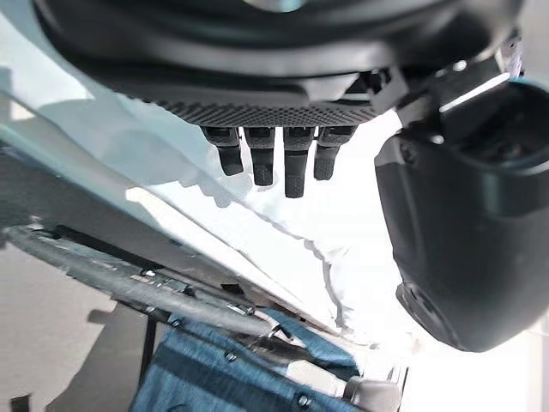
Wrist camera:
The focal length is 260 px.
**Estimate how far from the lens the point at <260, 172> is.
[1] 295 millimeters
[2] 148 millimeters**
[2]

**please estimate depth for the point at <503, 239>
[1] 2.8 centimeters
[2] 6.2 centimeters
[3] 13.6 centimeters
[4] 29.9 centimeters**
[2]

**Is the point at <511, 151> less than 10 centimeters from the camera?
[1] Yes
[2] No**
[1]

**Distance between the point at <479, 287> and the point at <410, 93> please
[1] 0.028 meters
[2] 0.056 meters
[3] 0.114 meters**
[2]

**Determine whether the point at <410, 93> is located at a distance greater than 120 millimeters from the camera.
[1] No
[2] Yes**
[1]

